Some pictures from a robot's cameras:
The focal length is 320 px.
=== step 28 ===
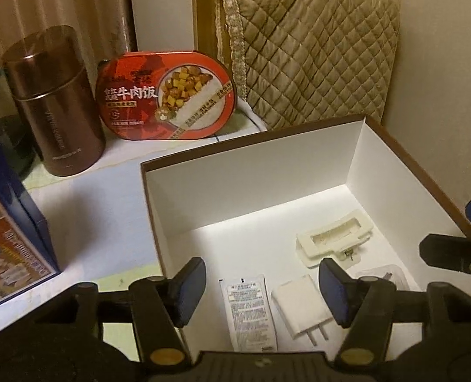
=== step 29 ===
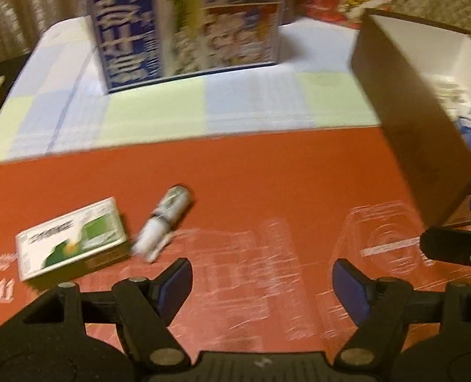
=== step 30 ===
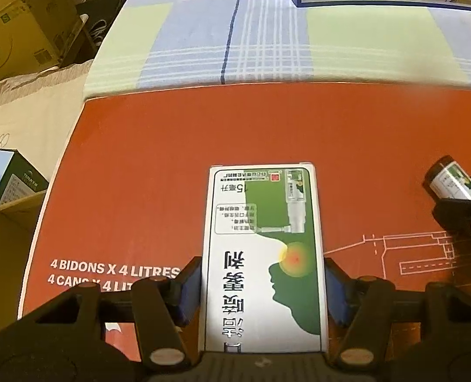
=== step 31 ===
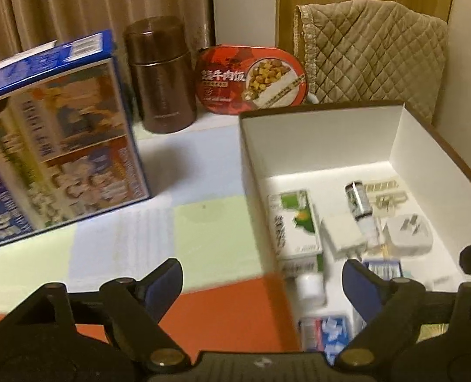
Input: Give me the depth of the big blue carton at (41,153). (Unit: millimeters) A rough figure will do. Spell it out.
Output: Three hundred thirty-seven millimetres
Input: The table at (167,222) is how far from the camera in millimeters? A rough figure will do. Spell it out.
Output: Four hundred twenty-five millimetres
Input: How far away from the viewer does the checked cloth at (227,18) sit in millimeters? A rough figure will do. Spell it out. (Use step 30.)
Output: Two hundred eighty-nine millimetres
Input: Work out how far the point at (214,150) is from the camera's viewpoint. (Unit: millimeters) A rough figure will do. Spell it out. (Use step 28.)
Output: Two hundred ninety-six millimetres
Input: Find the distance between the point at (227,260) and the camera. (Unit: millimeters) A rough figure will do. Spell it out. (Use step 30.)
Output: One hundred forty millimetres
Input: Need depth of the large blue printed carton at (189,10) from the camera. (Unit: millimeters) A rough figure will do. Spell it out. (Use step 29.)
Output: Three hundred eighty-four millimetres
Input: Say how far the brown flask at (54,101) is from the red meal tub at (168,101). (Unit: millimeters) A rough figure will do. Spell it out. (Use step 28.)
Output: One hundred sixty millimetres
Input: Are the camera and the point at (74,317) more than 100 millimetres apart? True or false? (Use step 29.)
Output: False
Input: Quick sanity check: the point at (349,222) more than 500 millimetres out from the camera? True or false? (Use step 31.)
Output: False
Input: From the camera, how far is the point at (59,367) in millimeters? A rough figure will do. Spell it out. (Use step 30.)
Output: Fifty-three millimetres
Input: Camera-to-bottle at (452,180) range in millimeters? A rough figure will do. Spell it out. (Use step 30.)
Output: One hundred fifty-five millimetres
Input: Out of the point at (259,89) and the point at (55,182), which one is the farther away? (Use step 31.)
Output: The point at (259,89)
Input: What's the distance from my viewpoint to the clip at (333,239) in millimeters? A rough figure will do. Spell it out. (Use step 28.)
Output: Three hundred thirty-three millimetres
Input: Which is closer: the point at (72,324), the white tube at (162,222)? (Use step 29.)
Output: The point at (72,324)
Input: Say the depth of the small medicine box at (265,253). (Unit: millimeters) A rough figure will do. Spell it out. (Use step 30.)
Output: One hundred thirty-nine millimetres
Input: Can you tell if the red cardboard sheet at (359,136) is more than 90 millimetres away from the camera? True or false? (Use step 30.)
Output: True
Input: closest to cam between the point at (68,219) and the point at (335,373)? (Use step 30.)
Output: The point at (335,373)
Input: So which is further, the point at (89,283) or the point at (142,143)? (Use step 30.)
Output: The point at (142,143)
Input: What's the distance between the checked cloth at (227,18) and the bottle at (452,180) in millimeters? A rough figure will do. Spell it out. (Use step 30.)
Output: Two hundred fifty millimetres
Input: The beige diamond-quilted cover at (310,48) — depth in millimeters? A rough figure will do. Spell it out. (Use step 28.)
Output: Five hundred thirty-six millimetres
